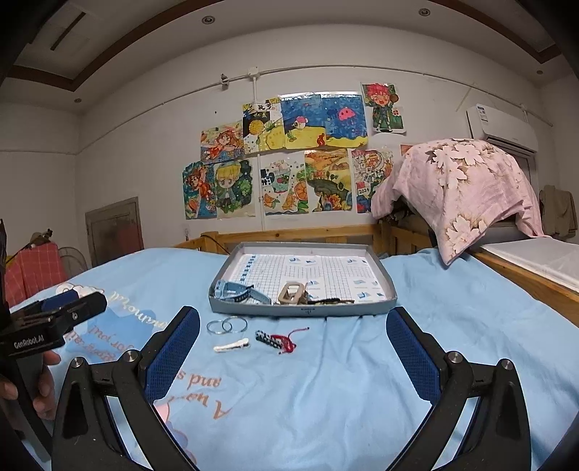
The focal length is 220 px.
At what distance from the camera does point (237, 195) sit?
1.32 m

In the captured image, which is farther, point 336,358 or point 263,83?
point 263,83

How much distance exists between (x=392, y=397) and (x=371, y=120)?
1380 millimetres

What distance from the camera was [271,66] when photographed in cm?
113.4

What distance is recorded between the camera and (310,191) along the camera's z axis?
1265 millimetres

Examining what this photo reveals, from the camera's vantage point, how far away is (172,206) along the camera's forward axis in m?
1.39

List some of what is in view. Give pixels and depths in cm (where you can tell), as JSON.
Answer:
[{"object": "white clip", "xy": [232, 345], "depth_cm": 31.0}, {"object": "braided bracelet", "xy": [277, 341]}, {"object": "tray", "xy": [304, 310], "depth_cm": 36.8}, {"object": "watch", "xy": [237, 292], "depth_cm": 43.0}, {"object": "bed", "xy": [452, 326], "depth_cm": 23.7}]

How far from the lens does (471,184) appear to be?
0.43 meters

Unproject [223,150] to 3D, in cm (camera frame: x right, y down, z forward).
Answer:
(-43.3, -59.1, 127.8)

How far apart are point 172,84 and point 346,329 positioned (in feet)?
6.33

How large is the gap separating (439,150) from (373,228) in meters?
0.70

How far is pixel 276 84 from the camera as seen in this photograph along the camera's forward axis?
116.1 cm

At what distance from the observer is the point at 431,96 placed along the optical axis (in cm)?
103.7

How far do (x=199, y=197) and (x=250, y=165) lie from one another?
397mm

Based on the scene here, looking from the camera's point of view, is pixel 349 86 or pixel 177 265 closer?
pixel 177 265

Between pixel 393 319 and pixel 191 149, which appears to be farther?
pixel 191 149

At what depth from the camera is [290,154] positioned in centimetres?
123.8

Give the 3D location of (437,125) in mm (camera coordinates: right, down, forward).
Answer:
(961, -781, 1077)
